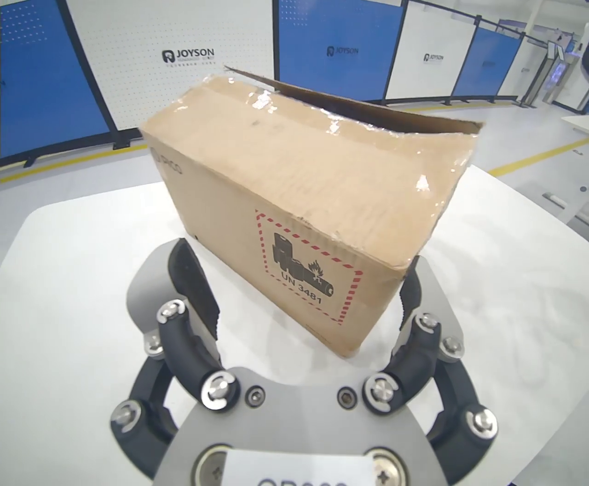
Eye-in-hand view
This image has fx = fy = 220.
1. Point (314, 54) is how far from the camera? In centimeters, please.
Maybe 204.5 cm.
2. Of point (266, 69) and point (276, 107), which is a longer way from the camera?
Point (266, 69) is farther.
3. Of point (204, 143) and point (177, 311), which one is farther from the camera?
Point (204, 143) is the farther one.
